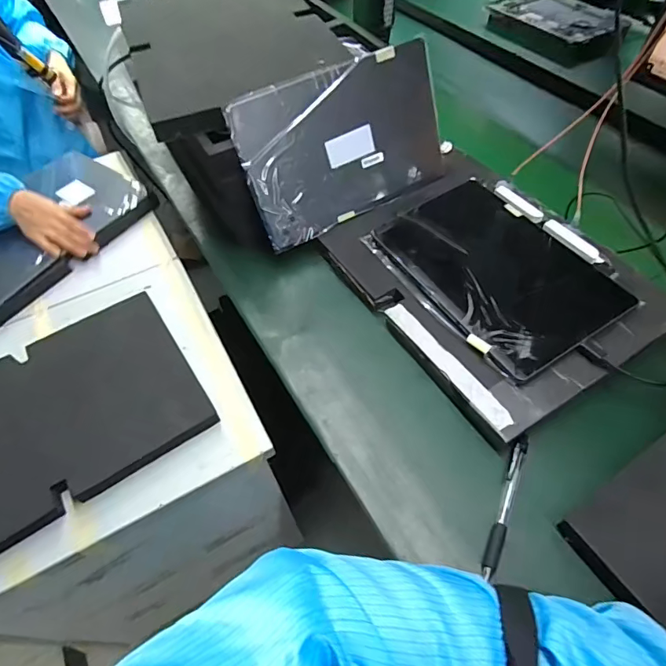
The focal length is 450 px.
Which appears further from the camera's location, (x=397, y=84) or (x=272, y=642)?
(x=397, y=84)

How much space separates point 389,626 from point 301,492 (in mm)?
826

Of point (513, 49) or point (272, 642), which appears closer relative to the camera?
point (272, 642)

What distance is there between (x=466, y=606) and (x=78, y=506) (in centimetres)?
46.7

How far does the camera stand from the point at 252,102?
47.5cm

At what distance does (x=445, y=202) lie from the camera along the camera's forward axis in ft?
1.867

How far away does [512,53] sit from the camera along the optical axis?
2.806 feet

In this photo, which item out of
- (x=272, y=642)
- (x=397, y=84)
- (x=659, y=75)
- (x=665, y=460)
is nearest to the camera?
(x=272, y=642)

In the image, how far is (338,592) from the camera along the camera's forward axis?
241 millimetres

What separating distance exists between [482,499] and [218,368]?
0.392m

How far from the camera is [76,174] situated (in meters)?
1.070

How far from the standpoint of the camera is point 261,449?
22.23 inches

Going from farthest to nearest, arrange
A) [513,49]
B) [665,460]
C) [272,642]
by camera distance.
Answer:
1. [513,49]
2. [665,460]
3. [272,642]

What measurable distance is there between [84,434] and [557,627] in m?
0.539

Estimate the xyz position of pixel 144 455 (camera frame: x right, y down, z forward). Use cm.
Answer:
(-23.4, 15.2, 55.2)

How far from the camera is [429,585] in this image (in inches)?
10.48

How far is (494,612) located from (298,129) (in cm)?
48.6

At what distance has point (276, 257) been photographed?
57.7cm

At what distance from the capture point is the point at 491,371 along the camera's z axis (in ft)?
1.438

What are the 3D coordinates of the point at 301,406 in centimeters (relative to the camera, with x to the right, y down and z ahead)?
(-3.2, 7.5, 45.5)

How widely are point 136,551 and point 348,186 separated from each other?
57.2 centimetres

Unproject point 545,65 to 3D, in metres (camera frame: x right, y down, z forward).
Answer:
(0.400, -0.503, 0.840)
